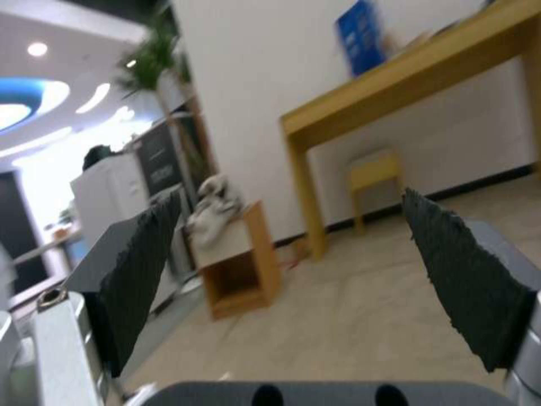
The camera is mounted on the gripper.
- How far away from the viewer does the spot at (273, 133) sit?
- 2.32 m
- Find the depth of the spot at (213, 264).
- 1.79 m
- The spot at (501, 168) — depth?
- 1.77 m
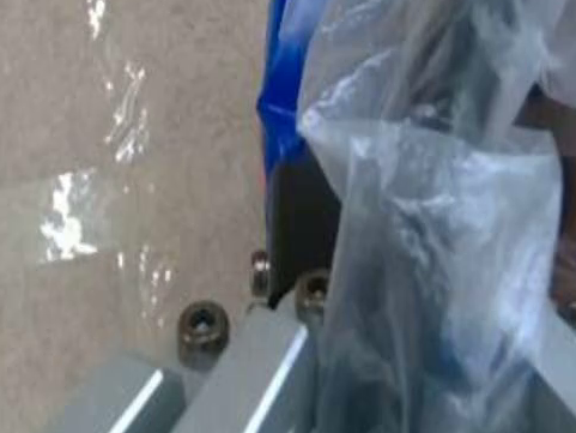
- How far away from the viewer does the spot at (343, 397) sit?
- 0.09 m
- Find the depth of the spot at (468, 389).
- 0.08 m
- The spot at (218, 74) — depth?
- 0.40 m
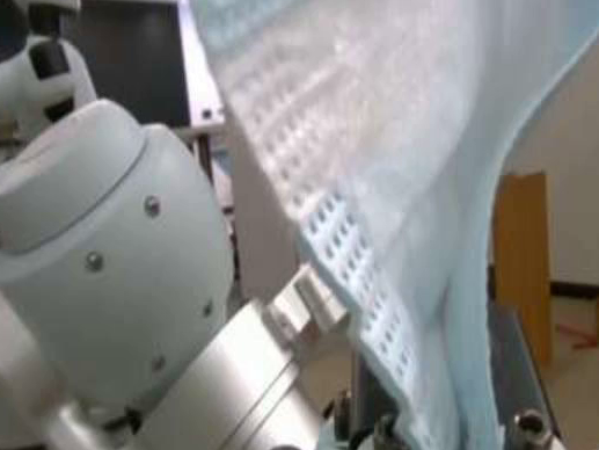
- How far away from the viewer does the spot at (44, 248) sit?
- 0.23 m
- Find the depth of the spot at (63, 143).
- 0.24 m
- The spot at (104, 124) — depth?
- 0.24 m
